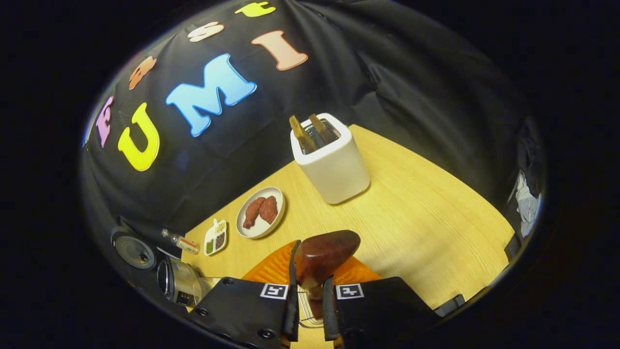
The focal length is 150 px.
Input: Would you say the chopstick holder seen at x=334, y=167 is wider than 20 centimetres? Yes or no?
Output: no
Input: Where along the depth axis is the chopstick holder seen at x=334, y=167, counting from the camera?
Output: roughly 29.2 centimetres
